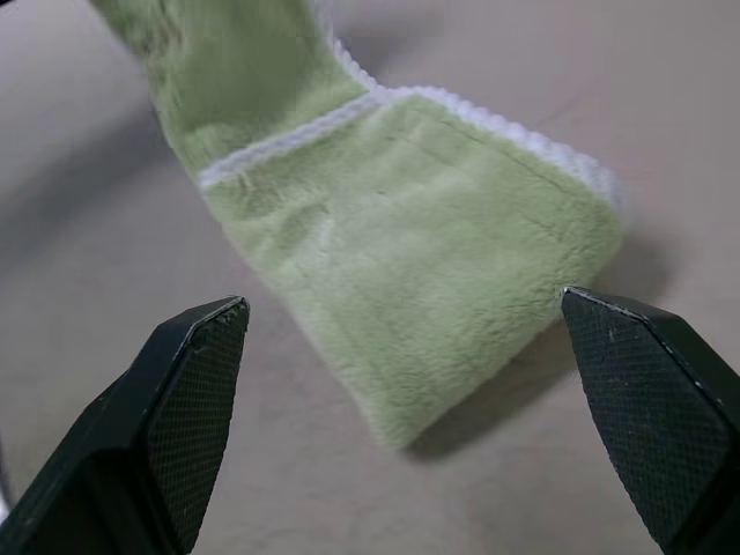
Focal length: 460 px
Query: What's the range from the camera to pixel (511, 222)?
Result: approximately 0.153 meters
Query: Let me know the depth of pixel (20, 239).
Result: approximately 0.247 meters
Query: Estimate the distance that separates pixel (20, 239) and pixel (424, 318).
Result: approximately 0.233 meters
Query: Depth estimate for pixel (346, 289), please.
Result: approximately 0.160 meters
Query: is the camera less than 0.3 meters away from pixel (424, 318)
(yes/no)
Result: yes
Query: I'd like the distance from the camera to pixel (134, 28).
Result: approximately 0.226 meters
